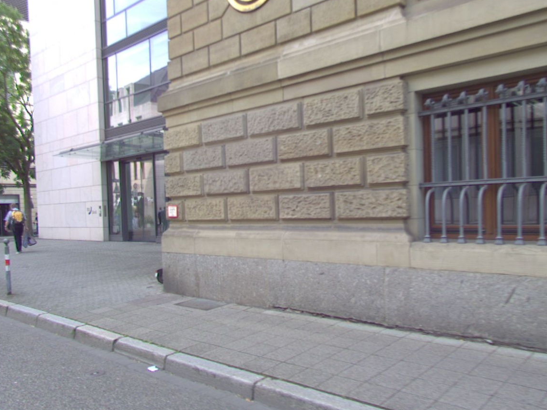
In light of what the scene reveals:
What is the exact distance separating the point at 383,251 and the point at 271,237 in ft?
5.65

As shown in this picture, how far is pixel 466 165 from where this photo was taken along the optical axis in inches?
203

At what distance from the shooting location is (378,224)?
18.1ft

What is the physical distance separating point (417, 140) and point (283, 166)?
185 cm

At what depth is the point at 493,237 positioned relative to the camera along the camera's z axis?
4722 millimetres

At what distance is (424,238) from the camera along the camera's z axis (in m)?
5.22

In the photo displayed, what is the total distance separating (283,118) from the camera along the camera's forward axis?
251 inches

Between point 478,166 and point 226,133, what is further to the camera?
point 226,133

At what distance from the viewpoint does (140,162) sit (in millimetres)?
19162

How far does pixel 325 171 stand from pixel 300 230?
827 millimetres

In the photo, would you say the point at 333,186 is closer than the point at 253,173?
Yes

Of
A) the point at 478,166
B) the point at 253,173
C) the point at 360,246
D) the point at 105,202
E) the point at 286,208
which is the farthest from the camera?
the point at 105,202

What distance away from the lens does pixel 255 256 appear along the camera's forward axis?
6.68 meters

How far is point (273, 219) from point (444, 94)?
2702mm

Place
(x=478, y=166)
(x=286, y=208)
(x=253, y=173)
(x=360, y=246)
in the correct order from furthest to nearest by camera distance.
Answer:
(x=253, y=173) → (x=286, y=208) → (x=360, y=246) → (x=478, y=166)

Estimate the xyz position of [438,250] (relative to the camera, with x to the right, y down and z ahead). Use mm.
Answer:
(1708, 461, 4910)

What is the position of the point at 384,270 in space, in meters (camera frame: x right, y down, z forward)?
(1.25, 0.71, 5.34)

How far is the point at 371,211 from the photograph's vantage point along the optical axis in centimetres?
553

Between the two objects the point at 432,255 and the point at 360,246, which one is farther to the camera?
the point at 360,246

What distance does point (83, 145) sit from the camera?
843 inches

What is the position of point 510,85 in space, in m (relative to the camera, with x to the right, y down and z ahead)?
(2.32, -1.14, 4.67)

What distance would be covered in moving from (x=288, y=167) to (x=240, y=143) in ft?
3.18

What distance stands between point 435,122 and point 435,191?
2.48 feet
